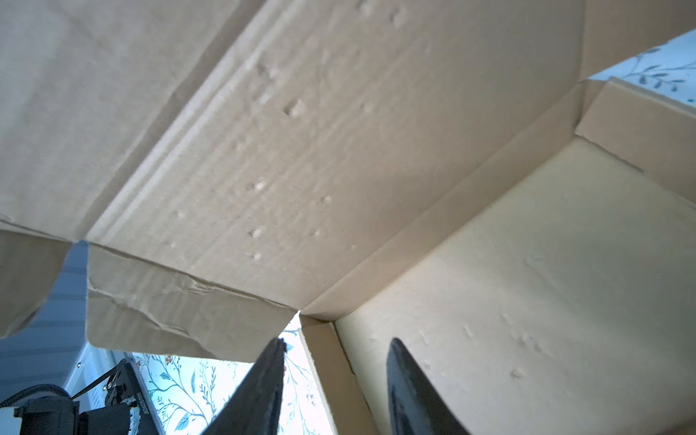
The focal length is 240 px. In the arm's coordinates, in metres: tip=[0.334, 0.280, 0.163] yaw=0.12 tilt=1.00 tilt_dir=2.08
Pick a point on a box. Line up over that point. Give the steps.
Box: at (262, 150)
Going straight down, the gripper lands at: (419, 338)
Gap right in the image ≈ -0.013 m
Gap up in the image ≈ 0.072 m
Image right, in the arm's axes = (cos(yaw), sin(yaw)) = (cos(0.12), sin(0.12)) = (0.993, 0.120)
Image up, in the arm's axes = (-sin(yaw), cos(yaw)) = (-0.120, 0.993)
Move = gap right × image right + gap up × image up = -0.013 × (0.993, 0.120) + 0.072 × (-0.120, 0.993) = (-0.022, 0.070) m
New position = tip + move = (0.334, 0.280) + (-0.022, 0.070) = (0.312, 0.350) m
Length of the move = √((-0.022)² + 0.070²) = 0.073 m
Lined up before the move (within 0.02 m)? 0.073 ≥ 0.02, so no
